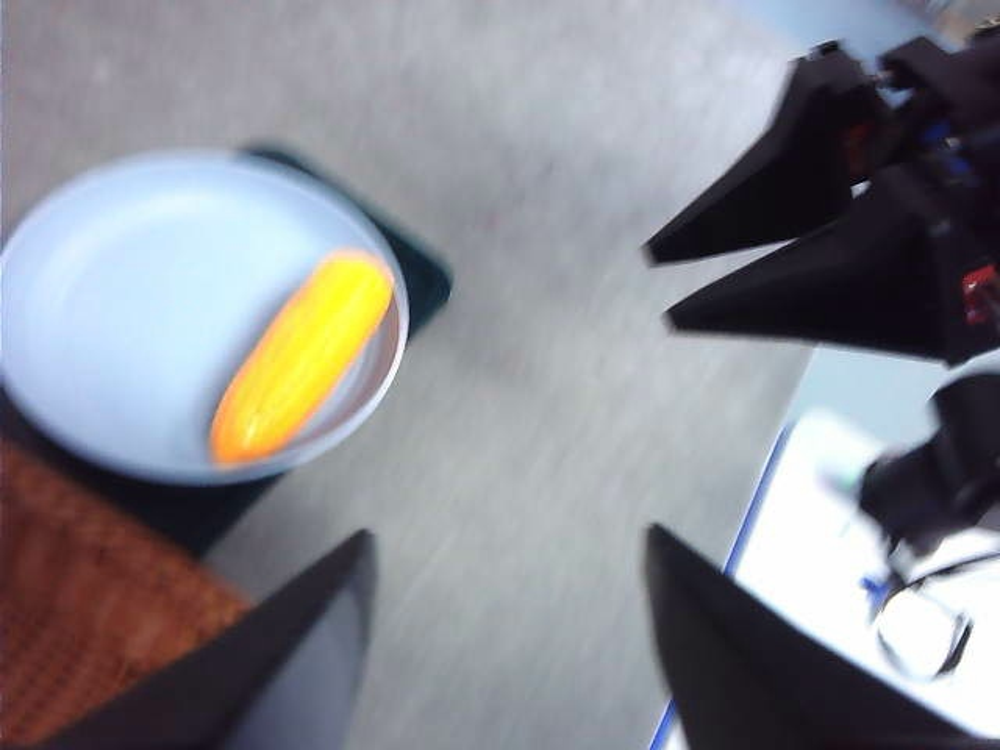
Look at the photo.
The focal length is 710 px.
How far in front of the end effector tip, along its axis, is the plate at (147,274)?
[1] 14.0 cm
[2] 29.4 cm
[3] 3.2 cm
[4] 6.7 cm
2
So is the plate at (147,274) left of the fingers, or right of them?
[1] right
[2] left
2
